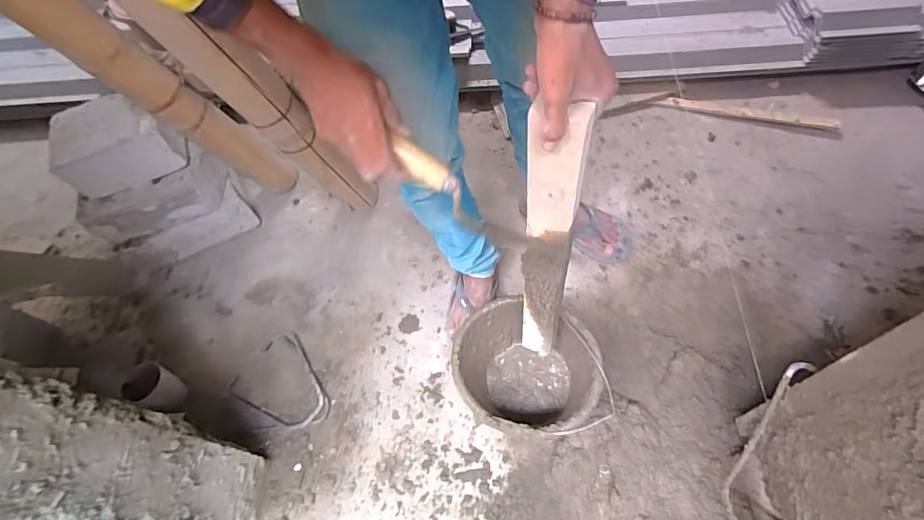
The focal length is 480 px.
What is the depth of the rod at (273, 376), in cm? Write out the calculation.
Opposite edges: (270, 341), (312, 425)
Real size ≈ 18.6 cm
Size in pixels = √((312 − 270)² + (425 − 341)²) = 94 px
Distance = focal length × real size / size in pixels = 480 × 18.6 / 94 = 95.0 cm
